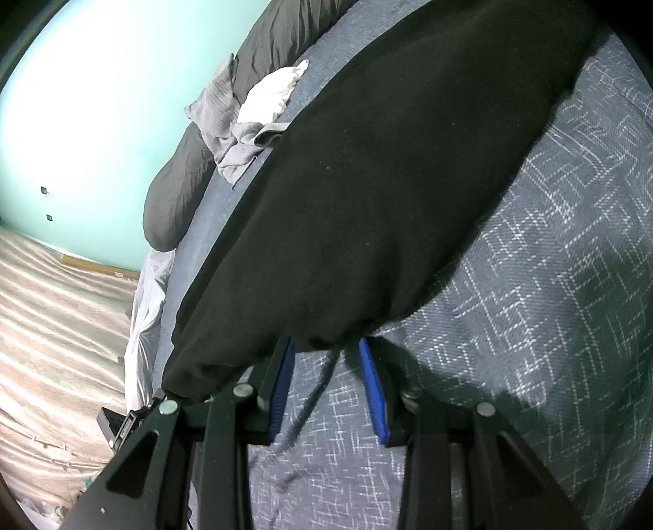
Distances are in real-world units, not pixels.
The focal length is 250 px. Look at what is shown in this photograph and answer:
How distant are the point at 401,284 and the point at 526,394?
0.076m

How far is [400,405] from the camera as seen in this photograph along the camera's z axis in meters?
0.077

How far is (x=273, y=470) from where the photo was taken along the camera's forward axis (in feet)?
0.532

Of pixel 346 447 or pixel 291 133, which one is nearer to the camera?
pixel 346 447

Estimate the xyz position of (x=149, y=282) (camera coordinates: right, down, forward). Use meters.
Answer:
(-0.971, 0.011, 1.135)

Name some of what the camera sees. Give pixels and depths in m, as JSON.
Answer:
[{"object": "dark drawstring", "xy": [315, 399], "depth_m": 0.151}]

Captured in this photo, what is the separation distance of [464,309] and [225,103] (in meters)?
0.810

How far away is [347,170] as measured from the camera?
5.33 inches

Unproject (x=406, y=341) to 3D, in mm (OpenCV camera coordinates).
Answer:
(39, 29, 115)

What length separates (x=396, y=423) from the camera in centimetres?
6.8

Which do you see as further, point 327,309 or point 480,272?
point 327,309

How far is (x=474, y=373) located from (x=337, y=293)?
0.077 metres

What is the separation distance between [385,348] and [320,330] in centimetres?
3.9

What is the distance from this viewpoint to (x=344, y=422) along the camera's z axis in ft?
0.422

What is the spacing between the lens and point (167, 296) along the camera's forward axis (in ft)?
3.164

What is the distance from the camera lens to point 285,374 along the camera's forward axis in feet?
0.332

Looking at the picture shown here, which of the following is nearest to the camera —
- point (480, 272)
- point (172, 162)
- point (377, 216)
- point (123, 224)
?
point (480, 272)

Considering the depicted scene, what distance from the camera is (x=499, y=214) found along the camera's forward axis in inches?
3.45
